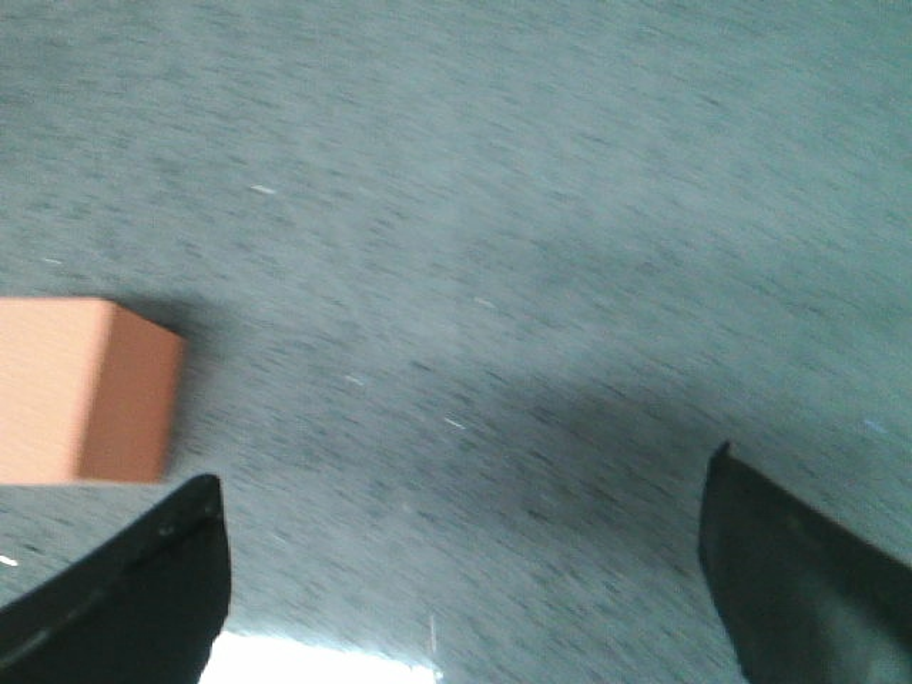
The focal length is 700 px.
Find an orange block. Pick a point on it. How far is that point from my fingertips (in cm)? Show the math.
Where the fingertips would meet: pixel (469, 518), depth ≈ 11.7 cm
Orange block: pixel (90, 371), depth ≈ 22.2 cm
Forward = object depth - fingertip depth = 22.2 - 11.7 = 10.5 cm
Right of the fingertips ≈ -11.6 cm
Down from the fingertips ≈ -1.8 cm
Distance = √(forward² + right² + down²) = √(10.5² + (-11.6)² + (-1.8)²) = 15.7 cm
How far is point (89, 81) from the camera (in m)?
0.316
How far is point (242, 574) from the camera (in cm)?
26.5
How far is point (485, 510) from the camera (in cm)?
27.0
